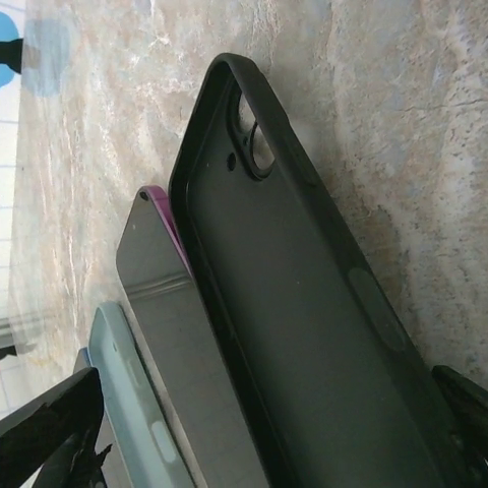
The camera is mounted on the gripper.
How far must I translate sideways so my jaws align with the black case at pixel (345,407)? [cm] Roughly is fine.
Approximately 2 centimetres right.
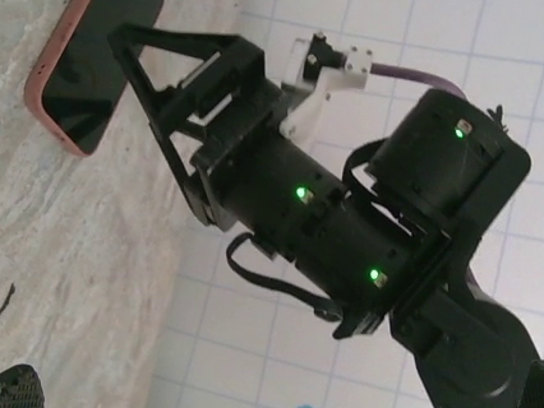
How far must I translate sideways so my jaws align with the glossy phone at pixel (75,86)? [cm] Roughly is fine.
Approximately 12 centimetres left.
